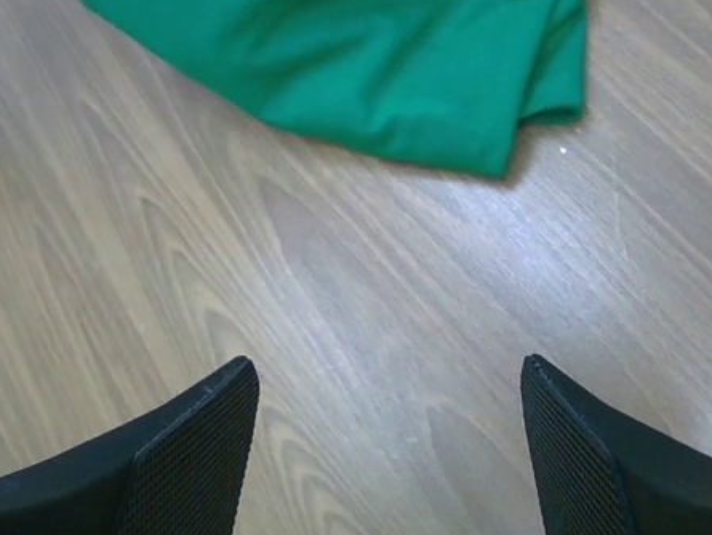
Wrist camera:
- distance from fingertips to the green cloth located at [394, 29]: 228 millimeters
